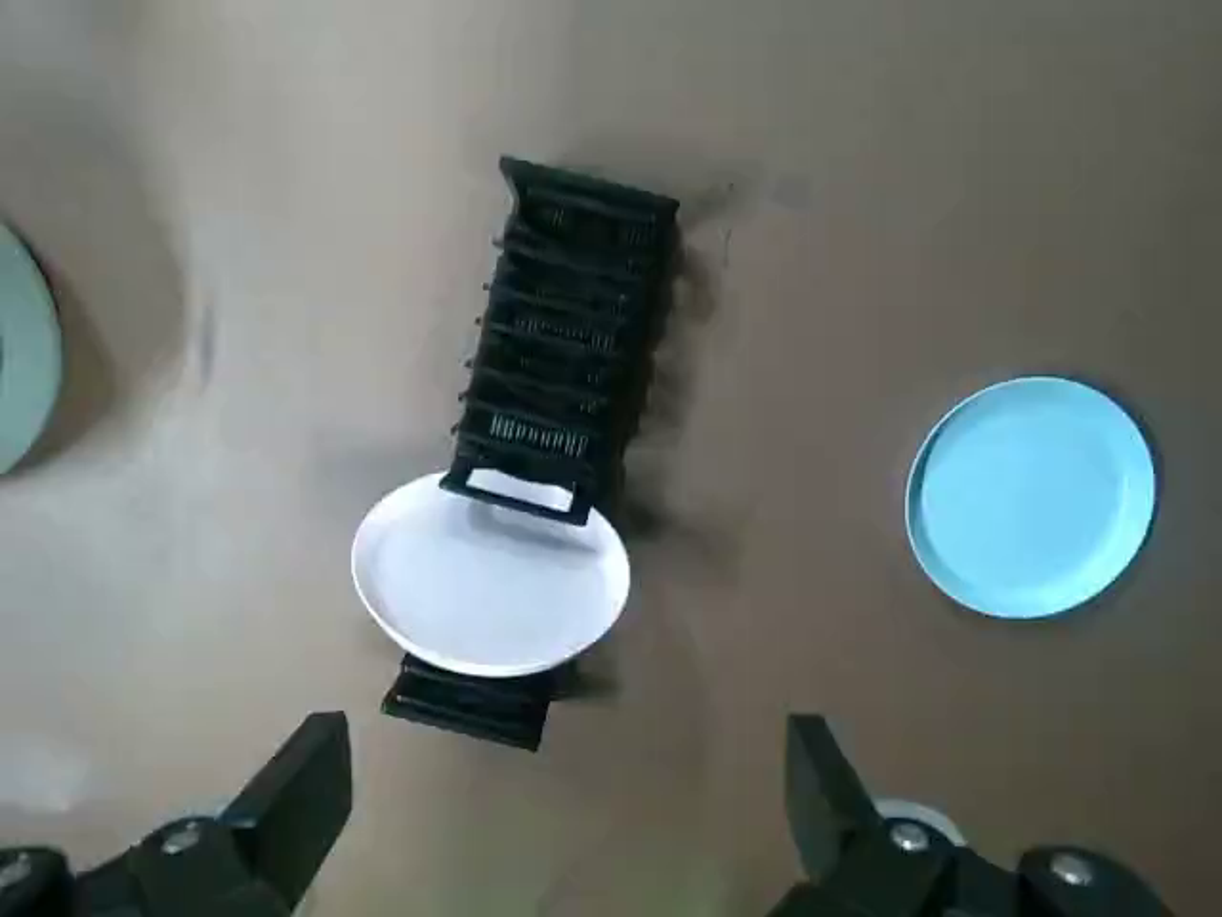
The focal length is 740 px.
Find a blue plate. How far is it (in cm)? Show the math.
Pixel: (1028, 511)
Edge pixels: (940, 587), (1119, 407)
Apparent size = √((1119 - 940)² + (587 - 407)²) = 254 px
Actual size ≈ 18.5 cm
Distance = focal length × actual size / apparent size = 740 × 18.5 / 254 = 53.9 cm
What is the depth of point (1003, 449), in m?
0.560
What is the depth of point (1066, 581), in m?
0.573
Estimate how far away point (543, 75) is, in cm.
53.5
